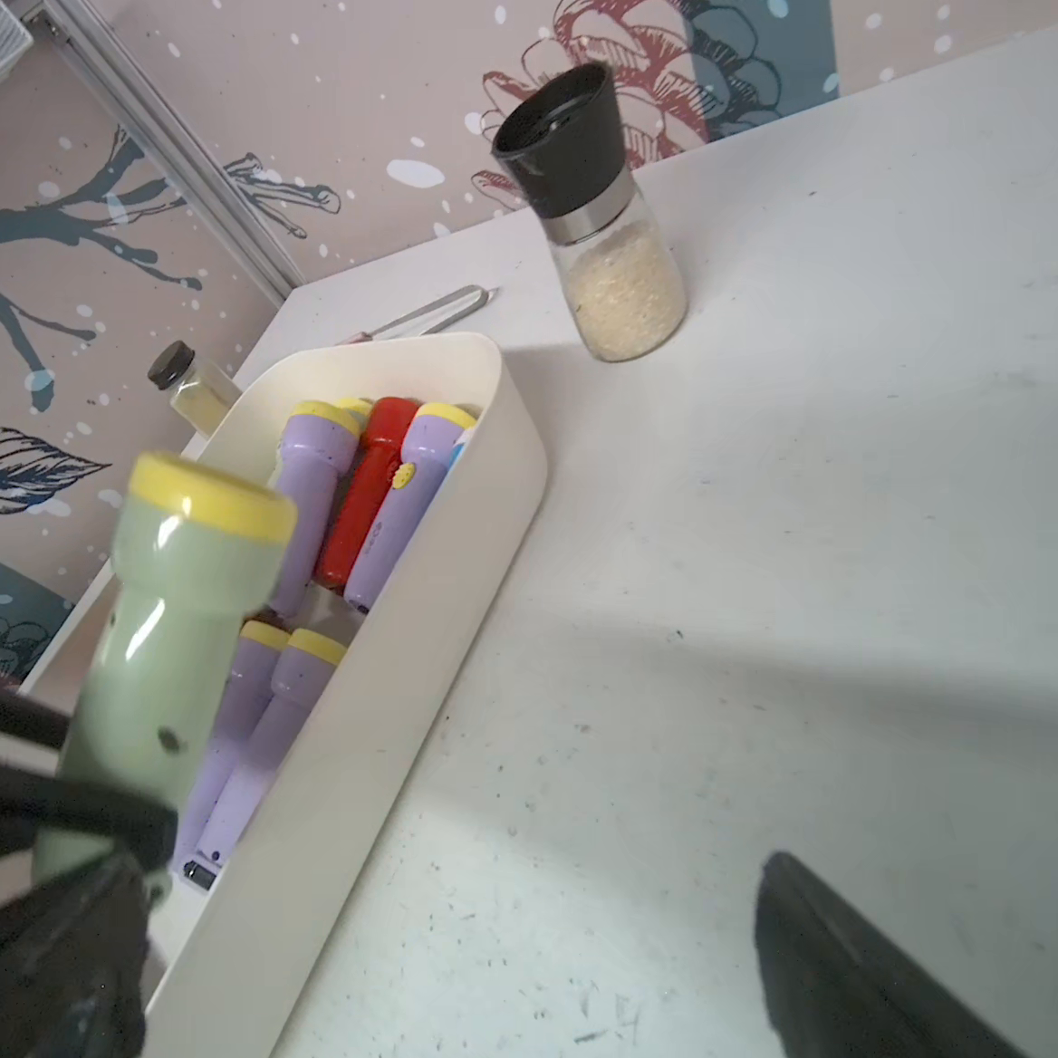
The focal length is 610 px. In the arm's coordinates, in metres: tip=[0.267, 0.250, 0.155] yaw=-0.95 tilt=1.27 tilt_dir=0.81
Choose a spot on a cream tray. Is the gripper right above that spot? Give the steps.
Cream tray: at (416, 658)
Going straight down, the gripper lands at: (693, 1016)
Error right in the picture ≈ -0.078 m
Error up in the picture ≈ 0.118 m
Picture right, in the arm's axes = (cos(yaw), sin(yaw)) = (cos(-0.95), sin(-0.95)) = (0.582, -0.813)
Picture up, in the arm's axes = (-sin(yaw), cos(yaw)) = (0.813, 0.582)
Move = error right × picture right + error up × picture up = -0.078 × (0.582, -0.813) + 0.118 × (0.813, 0.582) = (0.051, 0.132) m
Target = tip + move = (0.267, 0.250) + (0.051, 0.132) = (0.318, 0.382) m
Distance to move = √(0.051² + 0.132²) = 0.142 m
Lined up (within 0.02 m)? 0.142 ≥ 0.02, so no
